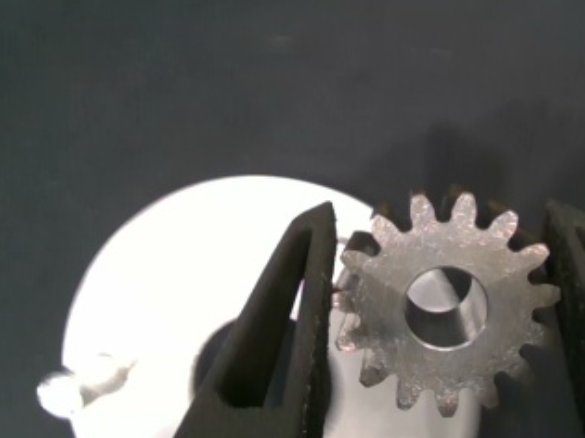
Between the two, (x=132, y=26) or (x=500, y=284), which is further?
(x=132, y=26)

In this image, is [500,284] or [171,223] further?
[171,223]

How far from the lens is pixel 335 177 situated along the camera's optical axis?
0.198 meters

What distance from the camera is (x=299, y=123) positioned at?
20.1 cm

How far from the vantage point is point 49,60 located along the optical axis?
0.221 metres

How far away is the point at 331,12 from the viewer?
7.76 inches

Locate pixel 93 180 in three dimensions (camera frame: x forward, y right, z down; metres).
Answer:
(0.218, -0.066, -0.013)

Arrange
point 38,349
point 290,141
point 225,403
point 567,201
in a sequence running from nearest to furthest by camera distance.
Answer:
point 225,403 < point 567,201 < point 290,141 < point 38,349

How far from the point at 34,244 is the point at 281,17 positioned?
116 millimetres

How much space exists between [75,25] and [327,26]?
3.38 inches

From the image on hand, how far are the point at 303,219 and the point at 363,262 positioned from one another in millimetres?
13

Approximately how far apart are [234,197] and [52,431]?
0.110m

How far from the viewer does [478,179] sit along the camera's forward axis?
18.8cm

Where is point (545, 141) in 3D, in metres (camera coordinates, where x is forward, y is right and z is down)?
(0.182, 0.080, -0.025)

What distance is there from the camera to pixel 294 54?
200mm

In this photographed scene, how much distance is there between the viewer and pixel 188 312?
208 mm

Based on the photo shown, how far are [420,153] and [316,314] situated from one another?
0.375ft

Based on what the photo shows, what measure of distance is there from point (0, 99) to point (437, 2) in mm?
151

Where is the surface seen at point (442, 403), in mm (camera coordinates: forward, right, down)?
(108, 28, 34)

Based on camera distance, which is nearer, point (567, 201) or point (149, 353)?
point (567, 201)

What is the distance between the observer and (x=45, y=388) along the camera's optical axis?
0.643 ft

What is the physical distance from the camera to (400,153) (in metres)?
0.193

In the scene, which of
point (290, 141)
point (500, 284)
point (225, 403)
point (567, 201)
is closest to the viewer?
point (225, 403)
